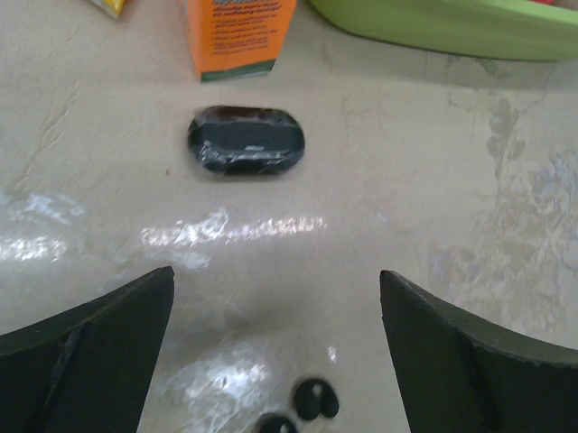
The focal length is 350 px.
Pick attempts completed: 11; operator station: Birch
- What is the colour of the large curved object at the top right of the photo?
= Light green
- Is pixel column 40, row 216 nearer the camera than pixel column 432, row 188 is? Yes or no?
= yes
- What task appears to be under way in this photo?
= Picking up small tabletop objects
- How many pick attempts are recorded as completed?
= The record states that 11 pick attempts have been completed.
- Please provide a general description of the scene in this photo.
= A glossy, dark, rounded case rests on a pale, shiny surface, with part of an orange carton and a green curved object behind it. Two small black objects lie near the bottom edge, between the two dark fingers of a gripper. A small part of a yellow item is visible in the top left corner.
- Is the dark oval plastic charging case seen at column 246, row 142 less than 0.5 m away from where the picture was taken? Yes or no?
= yes
